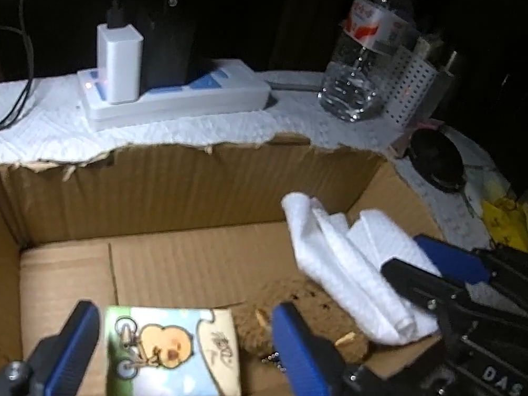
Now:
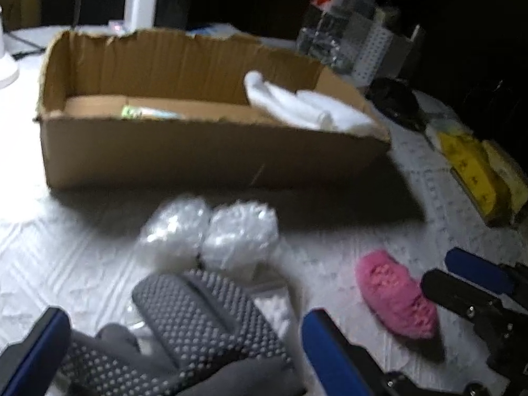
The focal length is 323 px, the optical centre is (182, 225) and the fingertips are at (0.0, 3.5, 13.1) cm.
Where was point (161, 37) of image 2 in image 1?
[156, 154]
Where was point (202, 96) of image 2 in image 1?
[222, 222]
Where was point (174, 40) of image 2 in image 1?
[178, 156]
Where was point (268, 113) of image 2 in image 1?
[325, 292]
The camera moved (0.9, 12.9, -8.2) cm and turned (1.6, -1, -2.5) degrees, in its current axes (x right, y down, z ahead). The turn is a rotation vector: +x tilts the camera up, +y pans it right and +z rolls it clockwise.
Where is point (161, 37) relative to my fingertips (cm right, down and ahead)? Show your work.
In image 1: (156, 154)
Lens distortion: too large to triangulate
Estimated depth ≈ 24.0 cm
Right of the camera ≈ -1.8 cm
Down from the camera ≈ -16.0 cm
From the fingertips = (right, down, depth) - fingertips = (-1.8, -16.0, 24.0) - (0.0, 3.5, 13.1) = (-1.8, -19.5, 10.9) cm
If I closed now, would that point be between the fingertips? no
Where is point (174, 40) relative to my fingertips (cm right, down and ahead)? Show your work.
In image 1: (178, 156)
Lens distortion: too large to triangulate
Estimated depth ≈ 24.5 cm
Right of the camera ≈ -0.7 cm
Down from the camera ≈ -16.0 cm
From the fingertips = (right, down, depth) - fingertips = (-0.7, -16.0, 24.5) - (0.0, 3.5, 13.1) = (-0.7, -19.5, 11.4) cm
If I closed now, would that point be between the fingertips? no
